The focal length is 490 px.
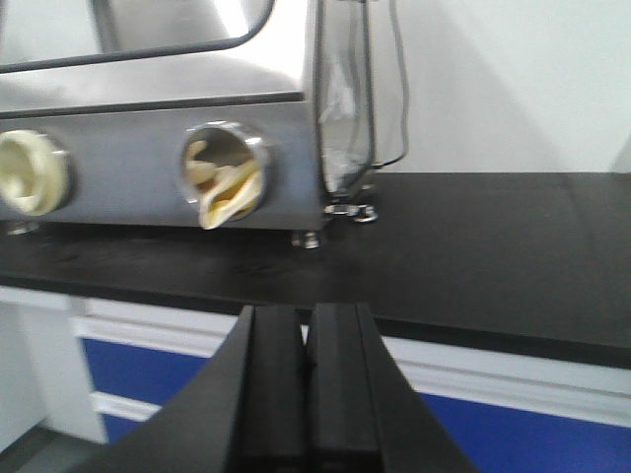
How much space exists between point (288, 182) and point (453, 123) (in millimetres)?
587

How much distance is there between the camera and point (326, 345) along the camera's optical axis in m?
0.099

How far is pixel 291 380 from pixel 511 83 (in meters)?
1.116

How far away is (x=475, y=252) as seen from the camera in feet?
2.173

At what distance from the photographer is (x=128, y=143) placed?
0.765 metres

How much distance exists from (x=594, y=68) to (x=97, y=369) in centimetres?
108.7

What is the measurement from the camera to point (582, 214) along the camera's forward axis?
764 millimetres

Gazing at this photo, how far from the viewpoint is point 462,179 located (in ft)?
3.395

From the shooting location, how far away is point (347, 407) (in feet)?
0.266

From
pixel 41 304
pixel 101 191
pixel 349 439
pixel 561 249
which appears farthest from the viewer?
pixel 101 191

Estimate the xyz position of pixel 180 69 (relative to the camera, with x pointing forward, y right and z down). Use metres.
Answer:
(0.695, -0.175, -0.207)

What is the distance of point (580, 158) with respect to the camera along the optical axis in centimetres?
105.9

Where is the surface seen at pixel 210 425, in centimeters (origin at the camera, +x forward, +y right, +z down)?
(7.3, -1.4, 3.2)

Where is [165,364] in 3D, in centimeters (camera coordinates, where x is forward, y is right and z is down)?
(70.1, -19.9, 21.5)

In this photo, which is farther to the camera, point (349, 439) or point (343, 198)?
point (343, 198)

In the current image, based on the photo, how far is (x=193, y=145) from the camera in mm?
720

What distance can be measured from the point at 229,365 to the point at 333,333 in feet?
0.076

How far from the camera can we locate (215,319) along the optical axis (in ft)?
2.025

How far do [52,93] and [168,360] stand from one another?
457 mm

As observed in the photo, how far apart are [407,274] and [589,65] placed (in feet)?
2.304

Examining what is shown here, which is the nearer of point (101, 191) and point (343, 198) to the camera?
point (343, 198)

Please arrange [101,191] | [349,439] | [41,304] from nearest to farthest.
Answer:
1. [349,439]
2. [41,304]
3. [101,191]

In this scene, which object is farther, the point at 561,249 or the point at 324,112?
the point at 324,112
